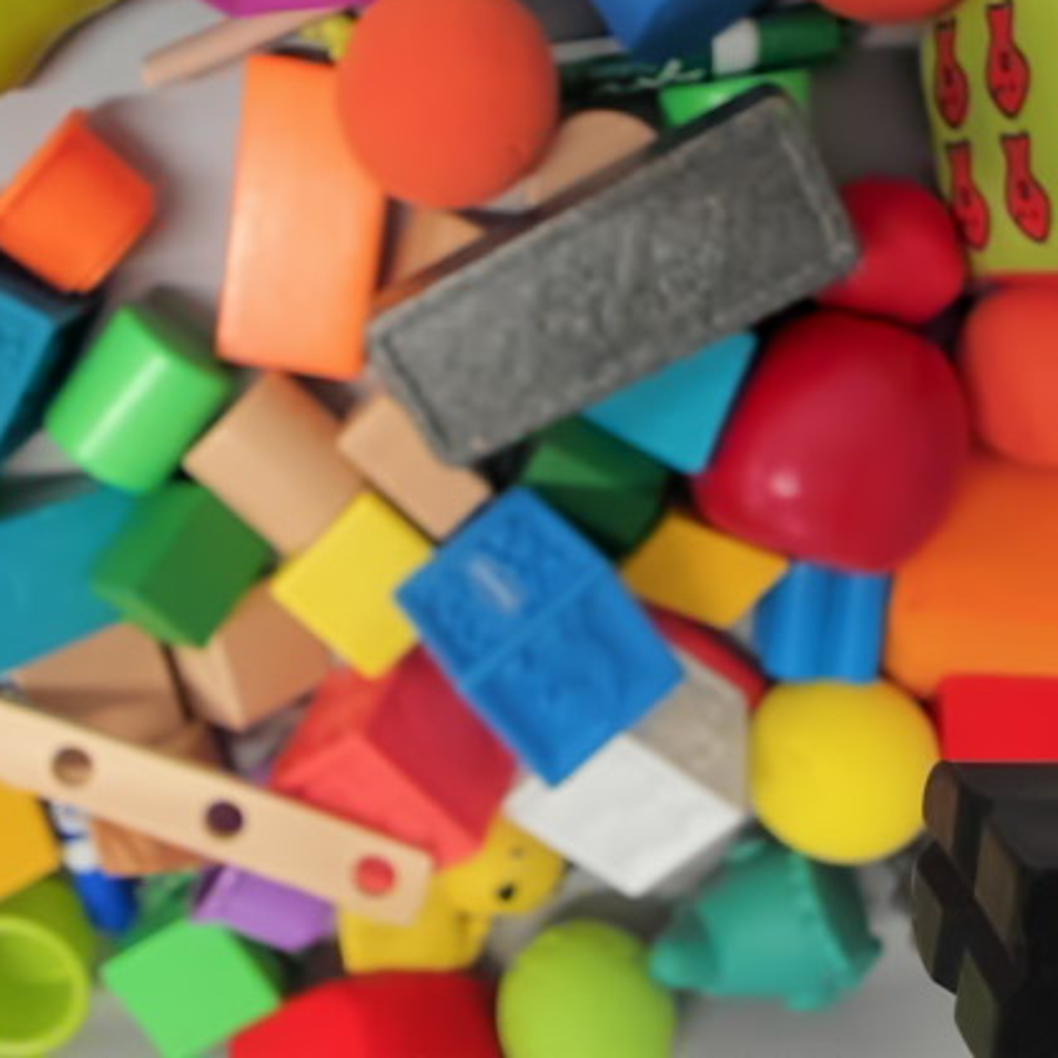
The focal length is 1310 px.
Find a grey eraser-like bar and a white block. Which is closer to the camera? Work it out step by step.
Grey eraser-like bar: pixel (619, 276), depth ≈ 33.7 cm
White block: pixel (630, 806), depth ≈ 39.6 cm
Comparison: 33.7 < 39.6
Closer to the camera: grey eraser-like bar
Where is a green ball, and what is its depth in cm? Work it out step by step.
Location: (584, 993)
Edge pixels: (498, 988), (665, 988)
Apparent span = 665 - 498 = 167 px
Real span ≈ 5.6 cm
Depth = focal length · real span / apparent span = 1310 · 5.6 / 167 = 43.9 cm
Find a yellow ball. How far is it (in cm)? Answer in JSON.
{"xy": [842, 768], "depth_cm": 40.4}
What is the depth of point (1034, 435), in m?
0.378
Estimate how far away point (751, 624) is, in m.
0.442
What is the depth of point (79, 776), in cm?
39.7
